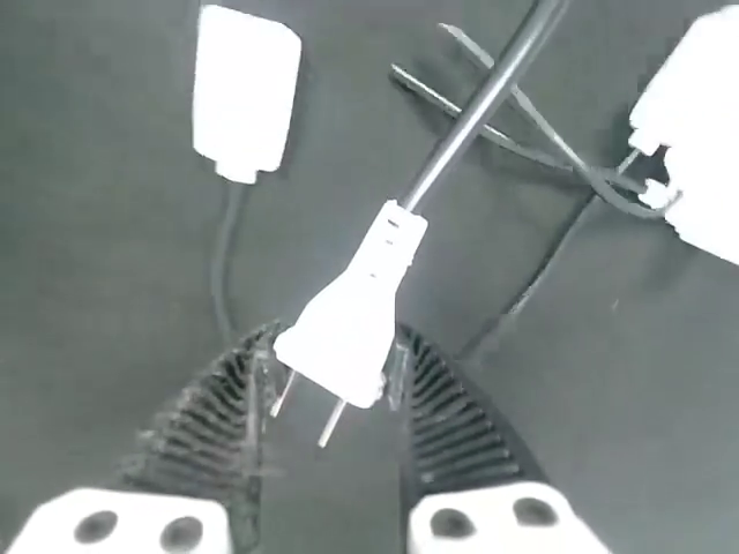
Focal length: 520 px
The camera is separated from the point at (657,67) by 231 mm.
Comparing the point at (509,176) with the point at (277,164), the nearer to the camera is the point at (277,164).
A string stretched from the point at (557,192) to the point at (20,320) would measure 239 mm.
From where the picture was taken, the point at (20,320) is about 217 mm away.
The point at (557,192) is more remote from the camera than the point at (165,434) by 151 mm.
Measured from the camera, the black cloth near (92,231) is 210 mm away.
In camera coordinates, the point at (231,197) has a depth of 215 mm.
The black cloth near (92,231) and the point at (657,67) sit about 249 mm from each other.
